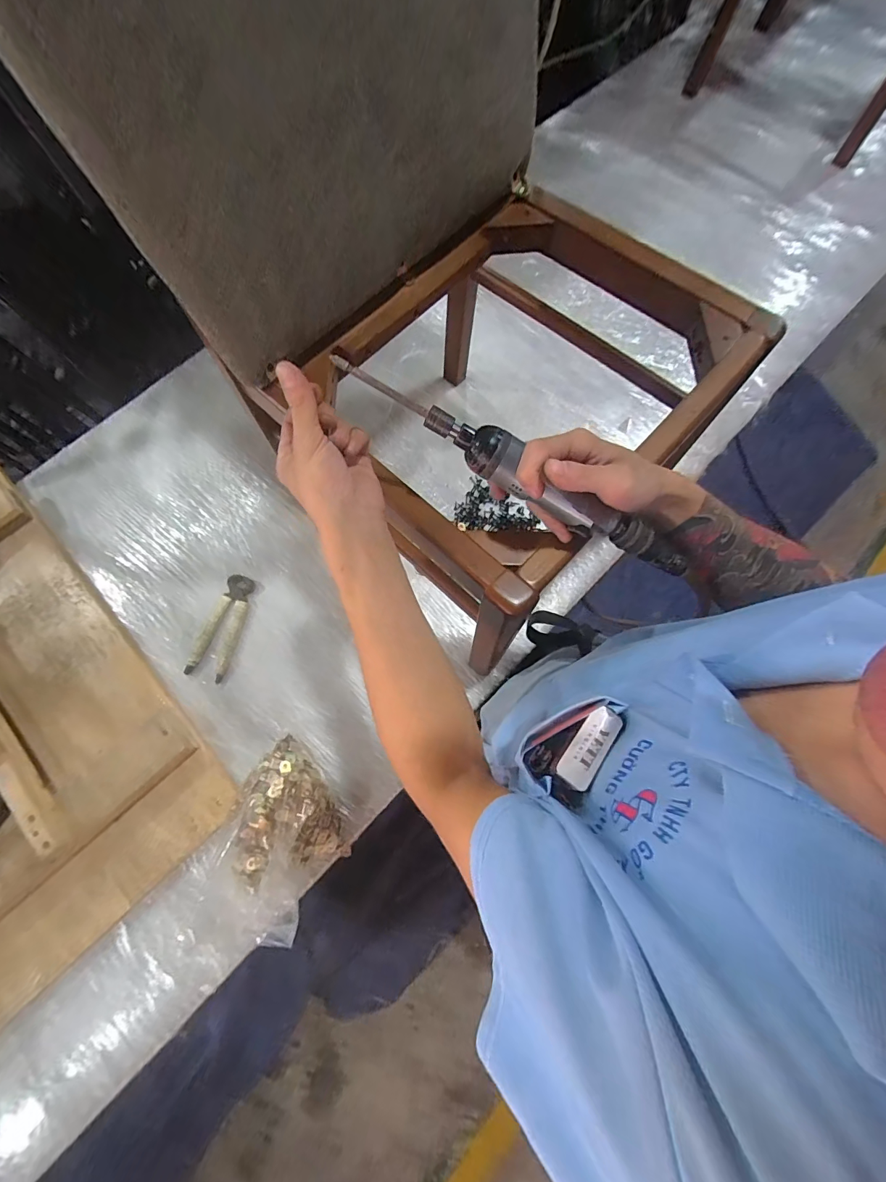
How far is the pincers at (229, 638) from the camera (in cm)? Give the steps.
Edge pixels: (237, 574), (191, 675)
Physical span across the line of sight ~ 20.6 cm
Span in pixels = sqrt((237 - 191)**2 + (675 - 574)**2) = 111 px
Focal length ~ 410 px
Distance = focal length * physical span / span in pixels = 410 * 20.6 / 111 = 76.1 cm
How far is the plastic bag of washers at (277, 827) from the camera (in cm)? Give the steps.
Edge pixels: (290, 735), (269, 946)
Physical span across the line of sight ~ 33.5 cm
Span in pixels = sqrt((290 - 269)**2 + (946 - 735)**2) = 212 px
Distance = focal length * physical span / span in pixels = 410 * 33.5 / 212 = 64.8 cm
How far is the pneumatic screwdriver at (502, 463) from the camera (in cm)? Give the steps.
Edge pixels: (338, 356), (683, 574)
Physical span across the line of sight ~ 32.9 cm
Span in pixels = sqrt((683 - 338)**2 + (574 - 356)**2) = 408 px
Distance = focal length * physical span / span in pixels = 410 * 32.9 / 408 = 33.1 cm
